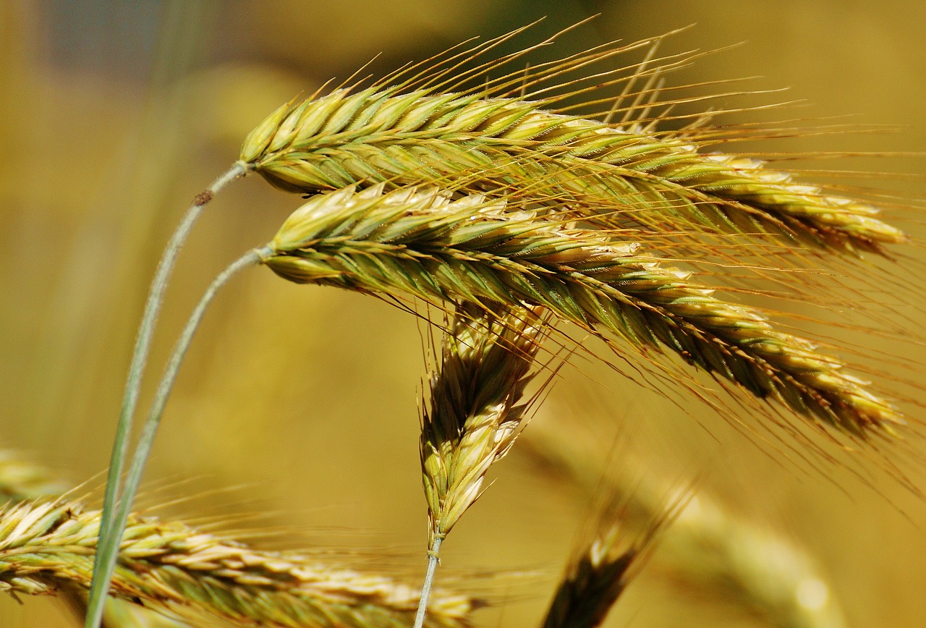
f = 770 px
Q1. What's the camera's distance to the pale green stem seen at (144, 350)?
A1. 0.104 metres.

